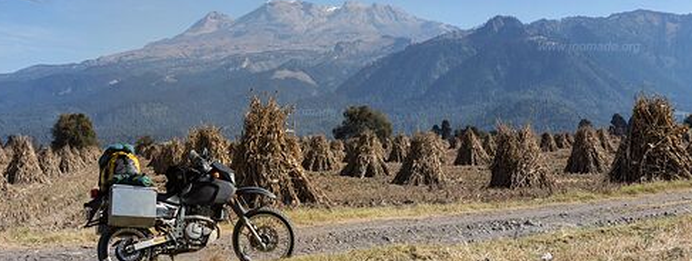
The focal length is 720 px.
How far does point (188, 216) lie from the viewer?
8075mm

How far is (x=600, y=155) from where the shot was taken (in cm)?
2685

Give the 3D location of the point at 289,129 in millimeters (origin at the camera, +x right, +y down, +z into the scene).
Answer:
(-1318, -16, 16573)

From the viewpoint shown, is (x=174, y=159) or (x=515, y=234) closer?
(x=515, y=234)

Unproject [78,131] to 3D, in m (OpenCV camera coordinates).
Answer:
(-25.58, 0.07, 68.38)

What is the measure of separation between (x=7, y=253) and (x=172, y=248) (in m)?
3.45

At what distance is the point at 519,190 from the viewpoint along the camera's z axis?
747 inches

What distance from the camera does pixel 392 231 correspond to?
11.5m

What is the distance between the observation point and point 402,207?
15.6m

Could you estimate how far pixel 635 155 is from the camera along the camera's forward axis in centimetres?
2058

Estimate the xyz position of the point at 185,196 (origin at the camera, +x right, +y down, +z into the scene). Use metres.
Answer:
(-1.82, 0.75, 8.08)

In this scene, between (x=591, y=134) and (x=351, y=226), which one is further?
(x=591, y=134)

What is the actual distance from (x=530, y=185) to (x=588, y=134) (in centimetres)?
832

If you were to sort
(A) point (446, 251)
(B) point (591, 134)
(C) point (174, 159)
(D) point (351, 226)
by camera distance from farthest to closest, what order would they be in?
(C) point (174, 159) → (B) point (591, 134) → (D) point (351, 226) → (A) point (446, 251)

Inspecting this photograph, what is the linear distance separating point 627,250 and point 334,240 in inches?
182

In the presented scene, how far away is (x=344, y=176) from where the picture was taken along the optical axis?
92.3 feet

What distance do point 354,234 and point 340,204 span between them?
19.2 feet

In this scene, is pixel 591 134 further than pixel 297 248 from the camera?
Yes

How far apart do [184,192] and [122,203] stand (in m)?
0.69

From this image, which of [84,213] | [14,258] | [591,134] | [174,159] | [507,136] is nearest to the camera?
[14,258]

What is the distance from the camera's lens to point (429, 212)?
14.4 metres

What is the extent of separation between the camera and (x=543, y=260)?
7211 mm

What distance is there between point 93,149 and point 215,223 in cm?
5835
